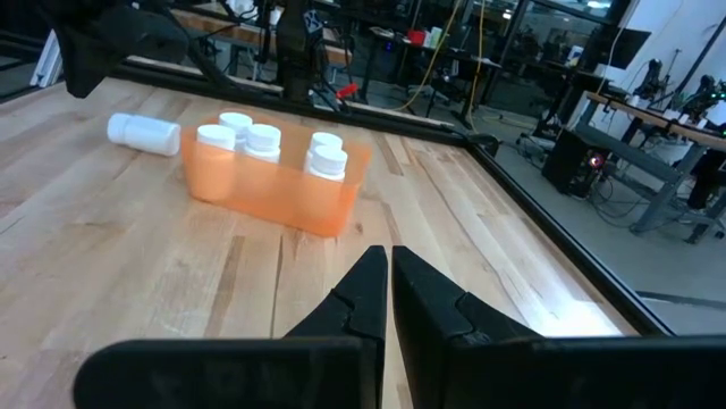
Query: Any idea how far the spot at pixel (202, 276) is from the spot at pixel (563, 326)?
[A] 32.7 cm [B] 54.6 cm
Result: A
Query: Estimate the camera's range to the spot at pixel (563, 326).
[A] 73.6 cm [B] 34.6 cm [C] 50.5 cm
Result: B
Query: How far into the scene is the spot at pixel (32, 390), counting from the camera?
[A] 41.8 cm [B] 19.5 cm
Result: B
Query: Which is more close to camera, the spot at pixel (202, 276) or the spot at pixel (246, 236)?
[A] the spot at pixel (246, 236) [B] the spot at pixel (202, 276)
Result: B
